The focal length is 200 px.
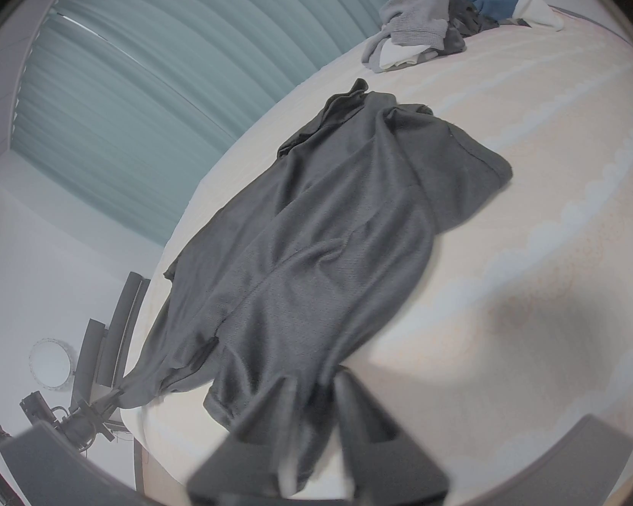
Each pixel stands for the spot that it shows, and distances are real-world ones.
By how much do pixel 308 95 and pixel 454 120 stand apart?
0.540 metres

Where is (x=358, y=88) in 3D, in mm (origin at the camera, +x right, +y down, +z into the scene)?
(59, -226, 224)

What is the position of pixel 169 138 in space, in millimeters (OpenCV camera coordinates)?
(-1144, -933, 1209)

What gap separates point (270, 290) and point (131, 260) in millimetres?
2505

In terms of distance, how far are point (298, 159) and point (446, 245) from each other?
20.2 centimetres

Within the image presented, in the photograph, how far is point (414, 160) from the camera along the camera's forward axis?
5.03 inches

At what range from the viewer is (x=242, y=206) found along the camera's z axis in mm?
295

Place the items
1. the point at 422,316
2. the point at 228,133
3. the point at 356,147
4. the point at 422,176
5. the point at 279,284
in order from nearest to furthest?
1. the point at 422,316
2. the point at 422,176
3. the point at 279,284
4. the point at 356,147
5. the point at 228,133

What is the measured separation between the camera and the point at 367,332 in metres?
0.103

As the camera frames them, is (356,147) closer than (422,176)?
No

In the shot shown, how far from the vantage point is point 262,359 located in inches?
5.36

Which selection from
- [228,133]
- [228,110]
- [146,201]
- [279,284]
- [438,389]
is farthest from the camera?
[146,201]

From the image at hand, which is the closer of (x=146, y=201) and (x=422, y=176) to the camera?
(x=422, y=176)

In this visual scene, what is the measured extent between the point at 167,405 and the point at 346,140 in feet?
1.341

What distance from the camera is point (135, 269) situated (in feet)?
5.490

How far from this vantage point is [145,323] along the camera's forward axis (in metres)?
0.473

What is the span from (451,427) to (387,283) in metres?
0.074

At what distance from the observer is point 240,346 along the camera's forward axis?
14.1 centimetres

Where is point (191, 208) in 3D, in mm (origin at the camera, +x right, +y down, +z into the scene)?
(-565, -209, 798)

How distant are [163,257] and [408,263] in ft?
3.166

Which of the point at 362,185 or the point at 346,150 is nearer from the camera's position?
the point at 362,185

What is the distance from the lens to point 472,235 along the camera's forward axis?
89 millimetres

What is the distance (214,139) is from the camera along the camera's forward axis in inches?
51.90
